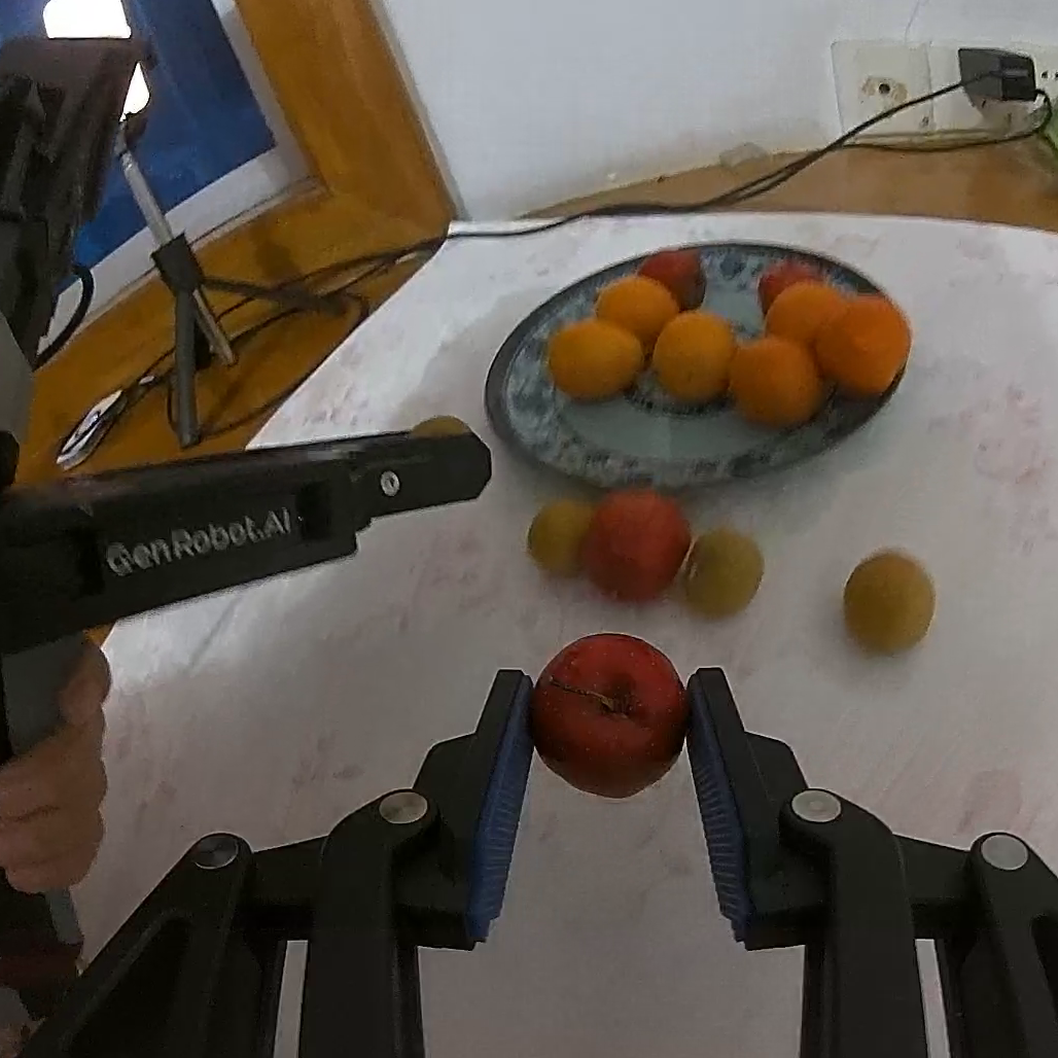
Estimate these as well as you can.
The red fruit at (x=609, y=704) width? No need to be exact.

3 centimeters

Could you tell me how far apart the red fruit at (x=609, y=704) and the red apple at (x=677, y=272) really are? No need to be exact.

22 centimeters

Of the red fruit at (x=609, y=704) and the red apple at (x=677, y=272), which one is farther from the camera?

The red apple

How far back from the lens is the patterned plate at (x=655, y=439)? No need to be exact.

24 centimeters

